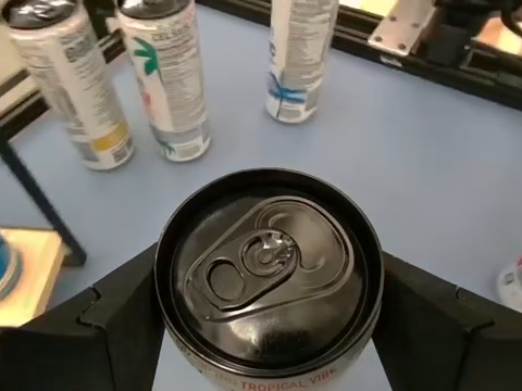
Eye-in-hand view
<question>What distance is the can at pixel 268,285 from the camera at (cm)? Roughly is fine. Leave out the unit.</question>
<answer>8</answer>
